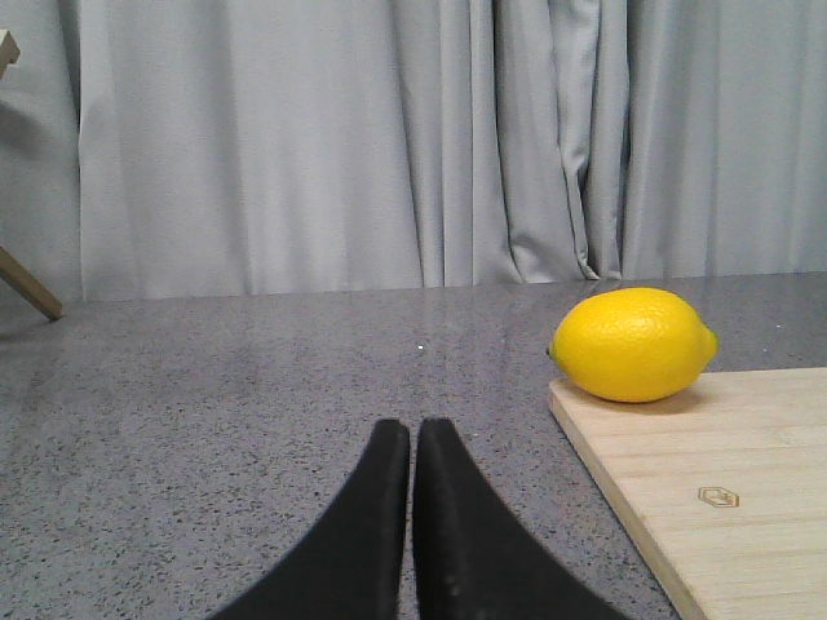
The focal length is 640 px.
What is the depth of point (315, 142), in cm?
69.9
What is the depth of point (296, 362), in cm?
51.5
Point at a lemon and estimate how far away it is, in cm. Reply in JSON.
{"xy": [632, 344], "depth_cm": 35.1}
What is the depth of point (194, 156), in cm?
68.1
